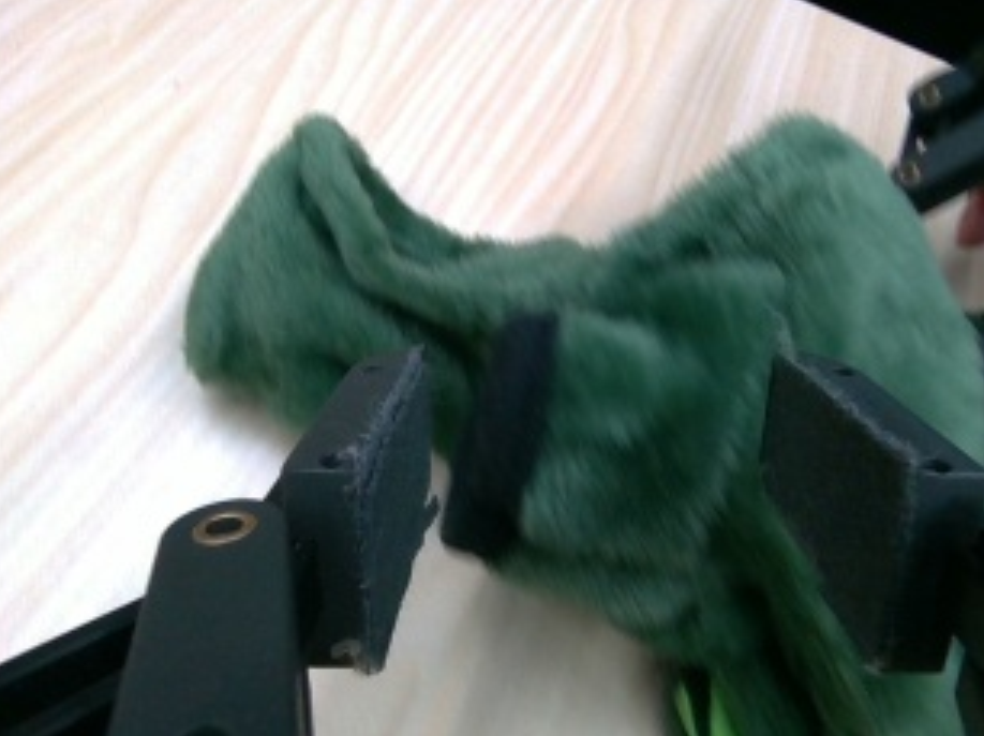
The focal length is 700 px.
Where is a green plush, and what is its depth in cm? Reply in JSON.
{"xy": [779, 265], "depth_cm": 13.2}
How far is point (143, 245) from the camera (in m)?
0.202
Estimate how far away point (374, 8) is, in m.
0.274
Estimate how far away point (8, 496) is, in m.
0.163
